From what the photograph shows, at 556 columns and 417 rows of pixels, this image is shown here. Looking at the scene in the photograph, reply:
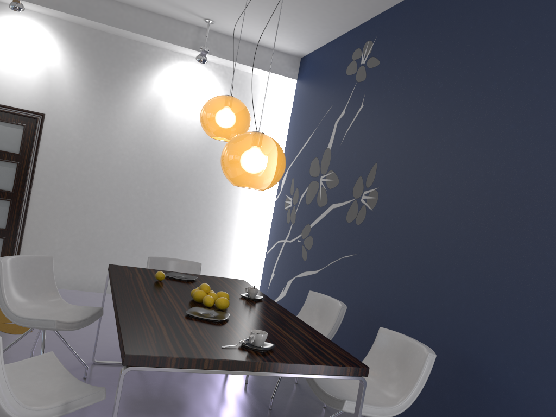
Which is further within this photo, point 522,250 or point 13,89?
point 13,89

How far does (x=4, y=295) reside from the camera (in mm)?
3082

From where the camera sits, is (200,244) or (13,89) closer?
(13,89)

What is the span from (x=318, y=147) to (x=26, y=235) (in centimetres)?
362

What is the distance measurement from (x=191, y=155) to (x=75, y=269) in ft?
6.67

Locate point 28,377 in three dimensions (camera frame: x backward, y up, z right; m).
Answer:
(-2.24, -0.79, -1.16)

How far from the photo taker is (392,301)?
3.78 m

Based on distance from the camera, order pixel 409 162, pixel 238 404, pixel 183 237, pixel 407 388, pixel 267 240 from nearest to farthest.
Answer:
pixel 407 388 → pixel 238 404 → pixel 409 162 → pixel 183 237 → pixel 267 240

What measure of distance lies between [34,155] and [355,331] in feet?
13.9

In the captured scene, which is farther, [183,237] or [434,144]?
[183,237]

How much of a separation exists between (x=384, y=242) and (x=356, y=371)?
1.89m

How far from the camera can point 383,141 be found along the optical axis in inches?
168

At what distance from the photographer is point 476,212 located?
3115mm

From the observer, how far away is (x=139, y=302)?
273 cm

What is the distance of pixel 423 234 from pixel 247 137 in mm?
1712

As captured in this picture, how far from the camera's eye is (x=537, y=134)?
2780mm

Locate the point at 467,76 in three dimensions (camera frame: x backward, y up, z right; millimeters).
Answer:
(-3409, 932, 1339)

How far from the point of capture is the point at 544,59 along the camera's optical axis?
282 centimetres

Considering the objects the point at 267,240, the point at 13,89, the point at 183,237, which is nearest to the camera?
the point at 13,89

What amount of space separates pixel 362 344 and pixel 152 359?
2.51m

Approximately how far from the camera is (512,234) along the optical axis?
283cm

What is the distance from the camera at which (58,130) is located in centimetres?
578

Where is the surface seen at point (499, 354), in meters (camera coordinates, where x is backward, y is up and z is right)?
(-2.77, -0.84, 1.27)
